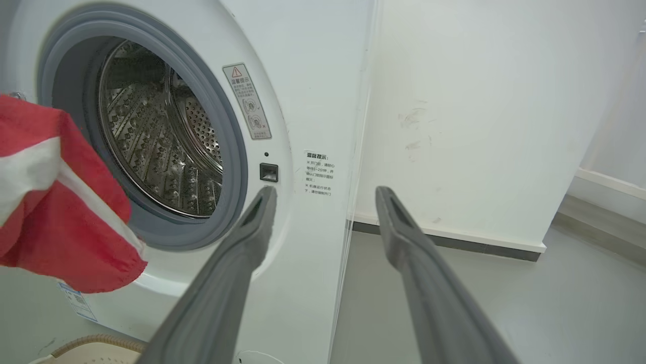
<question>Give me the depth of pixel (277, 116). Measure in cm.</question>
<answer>26.6 cm.</answer>
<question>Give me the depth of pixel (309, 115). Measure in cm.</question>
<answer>24.0 cm.</answer>
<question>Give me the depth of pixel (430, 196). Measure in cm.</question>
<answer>86.5 cm.</answer>
